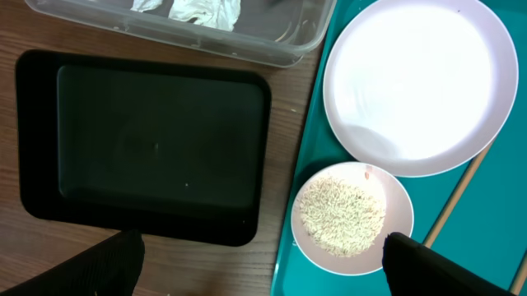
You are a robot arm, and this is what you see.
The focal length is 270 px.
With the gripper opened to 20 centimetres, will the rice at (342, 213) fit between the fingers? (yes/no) Yes
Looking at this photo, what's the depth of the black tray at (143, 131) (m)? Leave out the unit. 0.317
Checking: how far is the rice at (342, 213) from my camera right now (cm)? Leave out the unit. 29.6
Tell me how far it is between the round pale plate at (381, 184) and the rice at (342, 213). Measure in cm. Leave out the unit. 5.3
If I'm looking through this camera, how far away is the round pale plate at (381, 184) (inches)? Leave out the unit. 11.5
